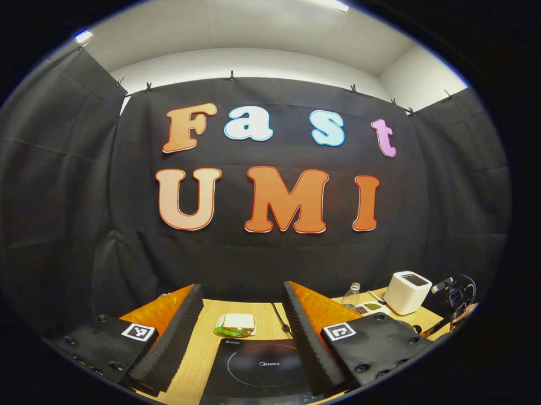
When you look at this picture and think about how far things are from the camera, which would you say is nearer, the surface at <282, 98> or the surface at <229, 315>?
The surface at <229, 315> is closest.

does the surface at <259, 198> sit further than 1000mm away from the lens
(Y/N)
N.

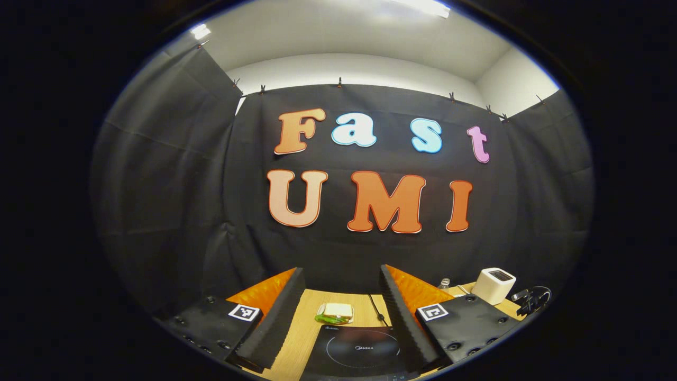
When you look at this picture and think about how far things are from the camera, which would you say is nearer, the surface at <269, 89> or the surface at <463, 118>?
The surface at <463, 118> is closest.

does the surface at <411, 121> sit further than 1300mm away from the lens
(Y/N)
N.

